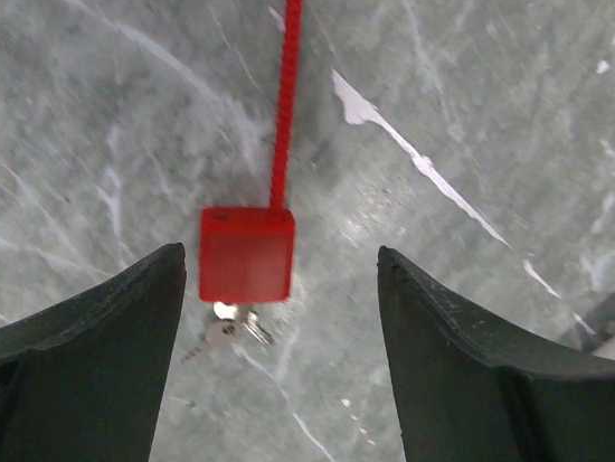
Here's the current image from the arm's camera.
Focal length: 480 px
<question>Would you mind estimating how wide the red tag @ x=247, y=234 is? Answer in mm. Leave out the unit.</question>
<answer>32</answer>
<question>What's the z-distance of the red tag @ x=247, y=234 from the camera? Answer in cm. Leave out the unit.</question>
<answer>16.4</answer>
